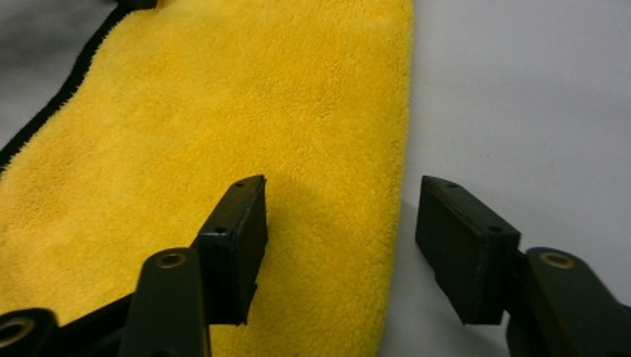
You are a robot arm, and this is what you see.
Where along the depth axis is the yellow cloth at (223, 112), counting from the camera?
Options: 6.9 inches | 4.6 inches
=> 4.6 inches
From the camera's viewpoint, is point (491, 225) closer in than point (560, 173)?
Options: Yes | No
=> Yes
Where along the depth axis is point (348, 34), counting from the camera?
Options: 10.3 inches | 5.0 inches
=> 5.0 inches
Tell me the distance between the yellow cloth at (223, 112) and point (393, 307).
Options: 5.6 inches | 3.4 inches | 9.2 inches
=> 3.4 inches
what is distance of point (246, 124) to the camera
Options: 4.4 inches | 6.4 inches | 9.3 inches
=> 4.4 inches
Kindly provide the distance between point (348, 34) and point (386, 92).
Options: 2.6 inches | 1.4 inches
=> 1.4 inches
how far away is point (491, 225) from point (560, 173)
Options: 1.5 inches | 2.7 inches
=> 2.7 inches
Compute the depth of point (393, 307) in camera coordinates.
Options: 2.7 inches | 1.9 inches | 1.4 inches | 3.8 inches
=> 3.8 inches
